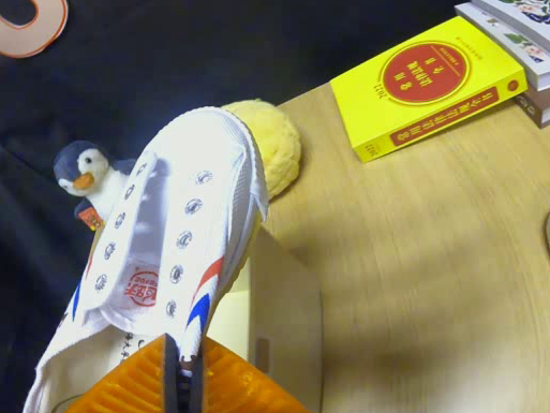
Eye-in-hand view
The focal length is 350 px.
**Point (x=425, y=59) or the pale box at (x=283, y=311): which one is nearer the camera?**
pale box at (x=283, y=311)

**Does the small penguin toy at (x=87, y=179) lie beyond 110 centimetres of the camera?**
No.

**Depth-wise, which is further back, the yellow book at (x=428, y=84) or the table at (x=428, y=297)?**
yellow book

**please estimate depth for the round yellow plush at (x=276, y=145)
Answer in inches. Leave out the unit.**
16.9

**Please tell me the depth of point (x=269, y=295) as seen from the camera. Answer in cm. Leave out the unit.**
24.5

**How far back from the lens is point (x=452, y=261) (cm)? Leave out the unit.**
31.8

